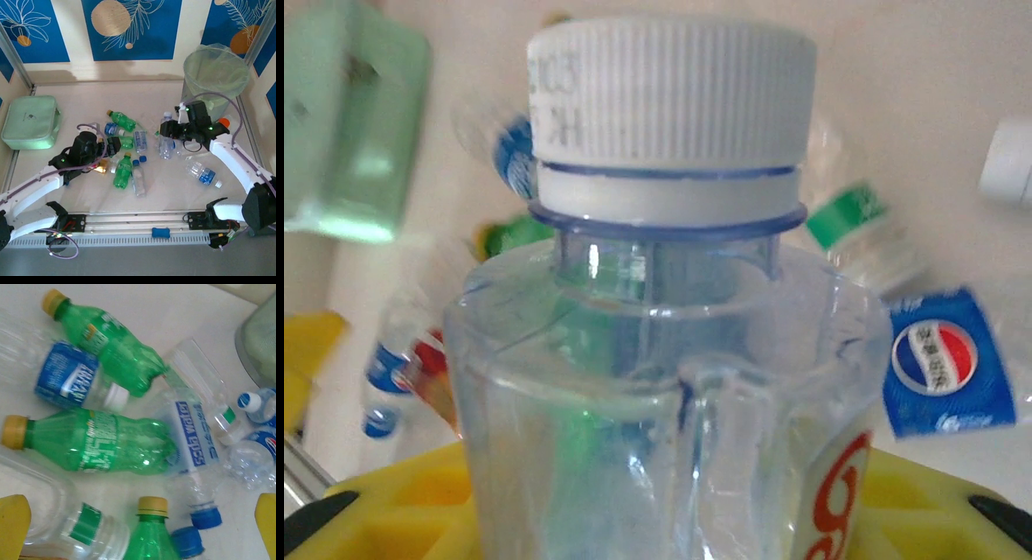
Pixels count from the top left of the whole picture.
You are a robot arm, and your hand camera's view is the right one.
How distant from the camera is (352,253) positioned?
59.3 cm

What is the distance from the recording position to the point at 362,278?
568 millimetres

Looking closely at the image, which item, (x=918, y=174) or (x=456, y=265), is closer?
(x=918, y=174)

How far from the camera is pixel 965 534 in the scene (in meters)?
0.057

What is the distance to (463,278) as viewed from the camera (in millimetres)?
337

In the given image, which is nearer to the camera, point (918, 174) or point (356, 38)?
point (918, 174)

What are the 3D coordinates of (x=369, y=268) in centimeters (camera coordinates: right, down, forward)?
(-35.2, -1.5, 56.1)

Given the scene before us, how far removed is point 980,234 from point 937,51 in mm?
96

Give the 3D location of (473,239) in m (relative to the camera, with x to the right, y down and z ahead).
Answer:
(-0.145, -0.032, 0.365)

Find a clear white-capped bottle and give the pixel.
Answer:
(664, 350)

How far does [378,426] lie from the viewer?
483 mm

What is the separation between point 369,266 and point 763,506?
2.027 ft

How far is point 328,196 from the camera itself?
1.504 feet

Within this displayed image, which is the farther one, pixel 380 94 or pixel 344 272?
pixel 344 272

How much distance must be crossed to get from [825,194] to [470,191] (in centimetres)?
36.0

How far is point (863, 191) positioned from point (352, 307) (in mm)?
609

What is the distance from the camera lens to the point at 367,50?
0.470 metres

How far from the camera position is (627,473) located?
0.066 m
